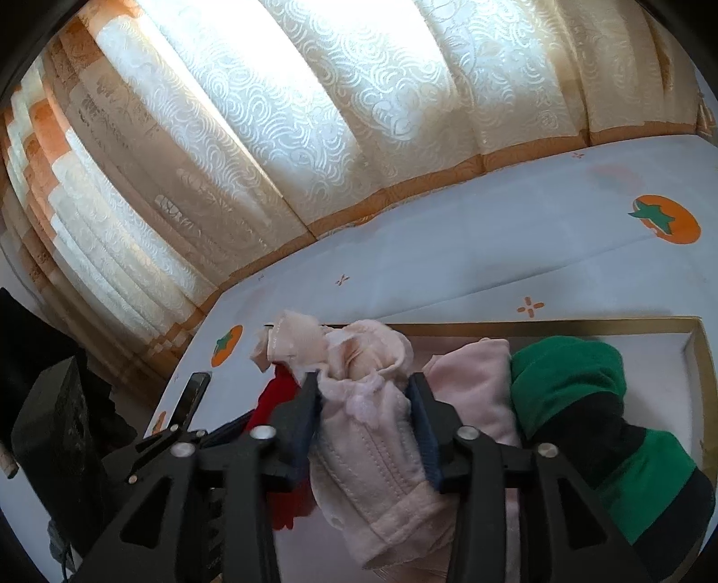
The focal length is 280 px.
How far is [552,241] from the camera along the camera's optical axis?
0.659 ft

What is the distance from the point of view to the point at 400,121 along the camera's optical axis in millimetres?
319

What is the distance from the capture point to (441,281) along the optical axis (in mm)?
248

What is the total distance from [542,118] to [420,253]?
0.967 feet

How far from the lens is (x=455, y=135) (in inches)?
12.76

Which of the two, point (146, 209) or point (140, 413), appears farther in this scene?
point (140, 413)

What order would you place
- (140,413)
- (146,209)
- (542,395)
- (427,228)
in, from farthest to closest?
(140,413)
(146,209)
(427,228)
(542,395)

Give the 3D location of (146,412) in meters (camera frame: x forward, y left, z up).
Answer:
(1.089, 1.231, -0.611)

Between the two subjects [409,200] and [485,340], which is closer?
[485,340]

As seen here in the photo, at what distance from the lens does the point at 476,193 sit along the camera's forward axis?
1.062ft

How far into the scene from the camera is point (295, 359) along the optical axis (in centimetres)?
11.7

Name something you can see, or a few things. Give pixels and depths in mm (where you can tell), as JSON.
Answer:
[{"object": "red underwear", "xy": [278, 394]}, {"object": "open drawer", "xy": [539, 324]}, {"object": "pink underwear", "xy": [368, 448], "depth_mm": 88}]

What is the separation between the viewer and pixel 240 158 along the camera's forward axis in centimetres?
37.7

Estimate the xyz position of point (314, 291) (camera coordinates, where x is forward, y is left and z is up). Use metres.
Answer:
(0.367, 0.066, 0.019)

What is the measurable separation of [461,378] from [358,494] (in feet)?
0.257

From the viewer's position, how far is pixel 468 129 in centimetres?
31.2

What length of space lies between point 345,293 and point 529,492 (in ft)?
0.935

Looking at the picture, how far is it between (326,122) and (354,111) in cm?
4.5
